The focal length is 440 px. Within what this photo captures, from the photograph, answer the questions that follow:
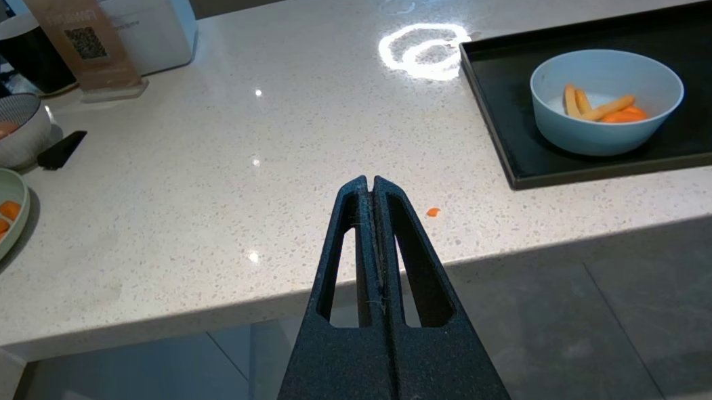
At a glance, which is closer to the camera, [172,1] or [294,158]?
[294,158]

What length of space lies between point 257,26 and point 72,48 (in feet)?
0.91

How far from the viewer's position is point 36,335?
367 mm

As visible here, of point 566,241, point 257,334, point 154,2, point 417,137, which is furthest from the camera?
point 257,334

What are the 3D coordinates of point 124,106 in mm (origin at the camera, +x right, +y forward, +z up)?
(-329, 612, 133)

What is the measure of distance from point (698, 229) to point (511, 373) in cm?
80.9

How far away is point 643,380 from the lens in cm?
103.1

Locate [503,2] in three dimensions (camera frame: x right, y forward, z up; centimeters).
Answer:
(21.6, 66.8, 29.0)

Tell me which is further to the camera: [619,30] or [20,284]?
[619,30]

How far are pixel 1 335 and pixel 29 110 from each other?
31.5cm

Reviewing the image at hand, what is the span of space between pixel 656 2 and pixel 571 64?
10.44 inches

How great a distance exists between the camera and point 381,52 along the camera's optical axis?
61.5cm

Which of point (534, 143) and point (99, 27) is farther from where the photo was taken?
point (99, 27)

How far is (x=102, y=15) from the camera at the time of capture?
1.833 ft

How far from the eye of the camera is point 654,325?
3.657ft

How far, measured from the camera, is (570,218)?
384 millimetres

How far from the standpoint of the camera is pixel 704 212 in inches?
14.70

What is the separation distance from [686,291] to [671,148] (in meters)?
0.97

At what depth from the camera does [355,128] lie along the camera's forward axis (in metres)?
0.51

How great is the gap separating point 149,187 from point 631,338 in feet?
3.78

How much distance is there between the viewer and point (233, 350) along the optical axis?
93.6 centimetres

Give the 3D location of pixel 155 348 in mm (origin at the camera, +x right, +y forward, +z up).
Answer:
(-297, 627, -220)

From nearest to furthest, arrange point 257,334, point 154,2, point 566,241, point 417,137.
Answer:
point 566,241, point 417,137, point 154,2, point 257,334
